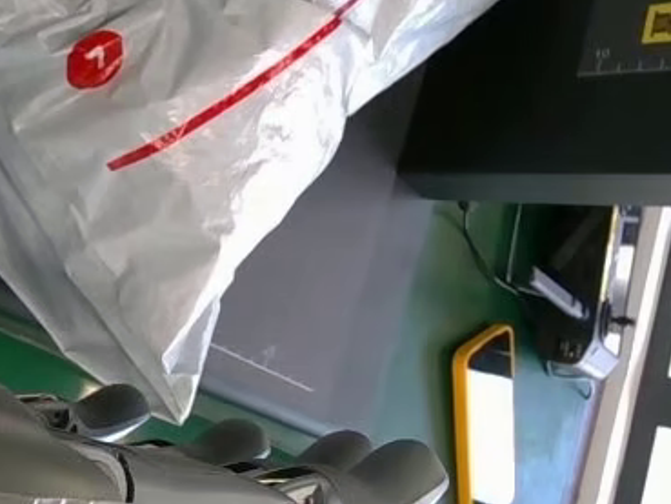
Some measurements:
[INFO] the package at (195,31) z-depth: 238 millimetres
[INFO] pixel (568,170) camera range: 387 millimetres
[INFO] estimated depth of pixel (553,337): 659 millimetres
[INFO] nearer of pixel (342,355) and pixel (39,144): Pixel (39,144)
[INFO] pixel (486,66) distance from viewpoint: 438 millimetres
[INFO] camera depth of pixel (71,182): 227 millimetres
